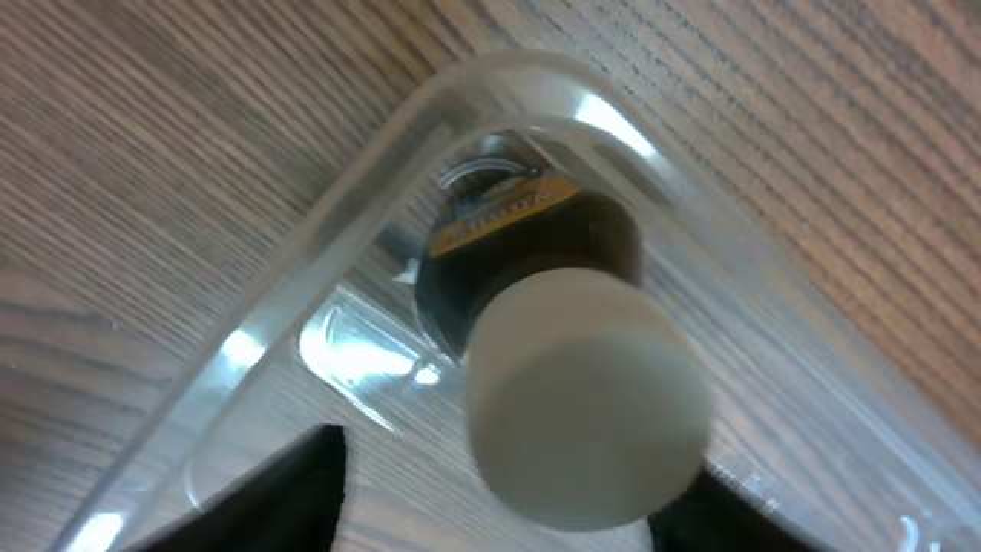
Query: Say whether the container located at (833, 443) is less than 100 millimeters from the pincer tips.
Result: No.
